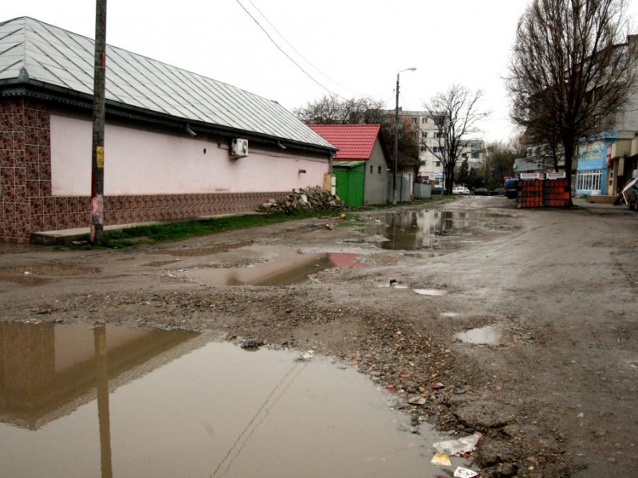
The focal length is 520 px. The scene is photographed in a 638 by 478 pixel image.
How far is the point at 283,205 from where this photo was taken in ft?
77.5

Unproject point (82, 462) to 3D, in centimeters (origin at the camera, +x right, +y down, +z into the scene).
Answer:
(-145, 137, 318)

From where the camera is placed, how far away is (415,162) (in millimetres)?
51473

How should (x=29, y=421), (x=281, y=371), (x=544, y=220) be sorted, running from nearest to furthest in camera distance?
(x=29, y=421)
(x=281, y=371)
(x=544, y=220)

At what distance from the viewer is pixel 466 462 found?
3.17m

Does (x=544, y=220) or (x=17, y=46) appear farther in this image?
(x=544, y=220)

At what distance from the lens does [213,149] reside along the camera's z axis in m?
19.0

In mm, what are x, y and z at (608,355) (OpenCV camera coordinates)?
(2700, 1091, 4831)

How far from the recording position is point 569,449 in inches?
125

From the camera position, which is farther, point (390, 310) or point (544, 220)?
point (544, 220)

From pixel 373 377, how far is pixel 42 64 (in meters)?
12.0

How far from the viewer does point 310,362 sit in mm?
4817

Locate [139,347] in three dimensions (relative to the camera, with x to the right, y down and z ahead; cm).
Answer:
(-177, 108, 516)

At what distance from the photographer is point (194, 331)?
18.5 ft

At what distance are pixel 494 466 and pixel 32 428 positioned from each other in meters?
3.09

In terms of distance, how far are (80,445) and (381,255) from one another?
8648mm

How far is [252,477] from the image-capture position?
3049 mm

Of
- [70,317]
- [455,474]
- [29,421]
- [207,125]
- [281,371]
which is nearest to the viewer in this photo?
[455,474]

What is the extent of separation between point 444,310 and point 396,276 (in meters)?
2.39

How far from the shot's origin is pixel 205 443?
3.43m

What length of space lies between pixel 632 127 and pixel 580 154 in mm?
6962

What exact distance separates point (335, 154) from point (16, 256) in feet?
79.9
